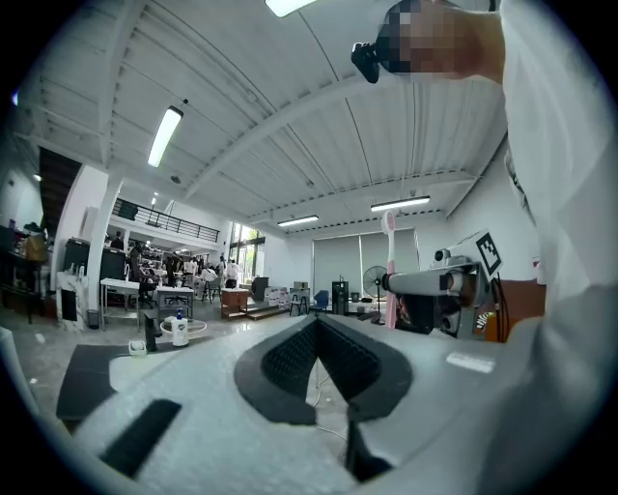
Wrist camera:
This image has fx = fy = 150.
point (249, 309) depth value	365cm
point (341, 251) depth	490cm
point (228, 217) depth (from camera)	360cm
point (264, 211) depth from viewpoint	384cm
shallower of point (404, 236) and point (410, 139)	Point (410, 139)
